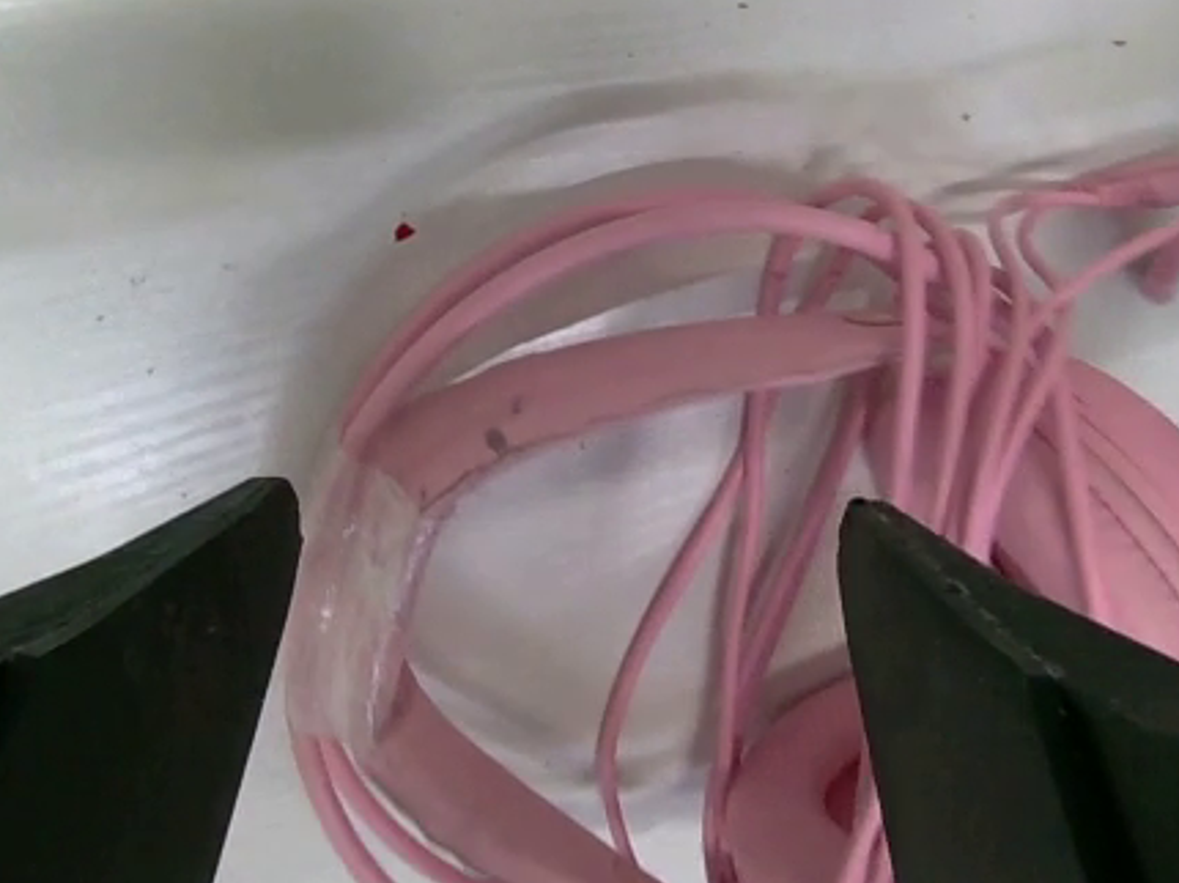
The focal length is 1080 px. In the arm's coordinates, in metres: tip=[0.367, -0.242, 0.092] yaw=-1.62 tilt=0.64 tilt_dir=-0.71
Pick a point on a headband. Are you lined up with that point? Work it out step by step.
Headband: at (634, 382)
Spot straight below the gripper: (494, 430)
Error right in the picture ≈ 0.024 m
Error up in the picture ≈ 0.006 m
Picture right, in the arm's axes = (cos(yaw), sin(yaw)) = (cos(-1.62), sin(-1.62)) = (-0.049, -0.999)
Picture up, in the arm's axes = (-sin(yaw), cos(yaw)) = (0.999, -0.049)
Move = error right × picture right + error up × picture up = 0.024 × (-0.049, -0.999) + 0.006 × (0.999, -0.049) = (0.005, -0.024) m
Target = tip + move = (0.367, -0.242) + (0.005, -0.024) = (0.372, -0.266) m
Distance to move = √(0.005² + (-0.024)²) = 0.025 m
Lined up (within 0.02 m)? 0.025 ≥ 0.02, so no
